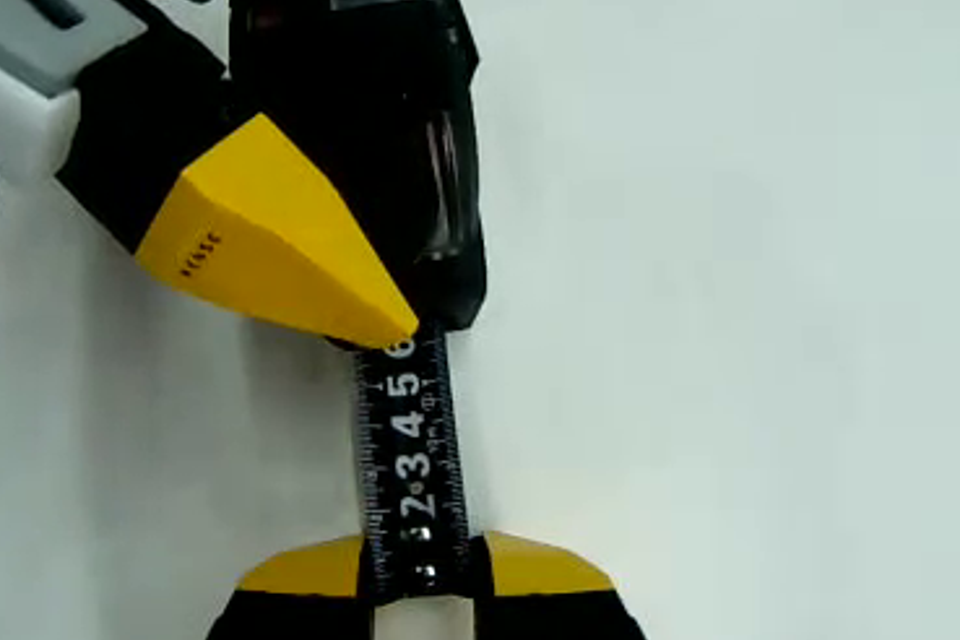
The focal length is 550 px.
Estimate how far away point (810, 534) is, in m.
0.114
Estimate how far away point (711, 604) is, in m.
0.111
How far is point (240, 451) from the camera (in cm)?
13.8
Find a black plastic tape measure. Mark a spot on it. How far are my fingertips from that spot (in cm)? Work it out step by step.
Where the fingertips would meet: at (446, 531), depth ~ 12.5 cm
Black plastic tape measure: at (407, 417), depth ~ 11.7 cm
Forward = object depth - fingertip depth = 11.7 - 12.5 = -0.8 cm
Right of the fingertips ~ -0.9 cm
Down from the fingertips ~ -3.2 cm
Total distance = sqrt(forward**2 + right**2 + down**2) = sqrt((-0.8)**2 + (-0.9)**2 + (-3.2)**2) = 3.4 cm
